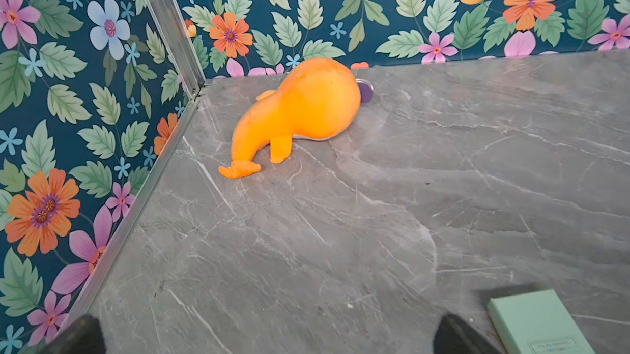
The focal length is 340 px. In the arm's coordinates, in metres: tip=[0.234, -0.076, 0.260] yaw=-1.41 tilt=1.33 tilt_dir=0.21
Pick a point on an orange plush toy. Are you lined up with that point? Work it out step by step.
Orange plush toy: at (298, 115)
Going straight down, the gripper lands: below the picture
Offset right in the picture ≈ -0.004 m
Offset up in the picture ≈ 0.339 m
Picture right, in the arm's axes = (cos(yaw), sin(yaw)) = (cos(-1.41), sin(-1.41)) = (0.160, -0.987)
Picture up, in the arm's axes = (-sin(yaw), cos(yaw)) = (0.987, 0.160)
Move = offset right * picture right + offset up * picture up = -0.004 * (0.160, -0.987) + 0.339 * (0.987, 0.160) = (0.334, 0.058) m
Target = tip + move = (0.234, -0.076) + (0.334, 0.058) = (0.568, -0.018) m
Length of the move = sqrt(0.334^2 + 0.058^2) = 0.339 m
Lined up (within 0.02 m)? 0.339 >= 0.02, so no
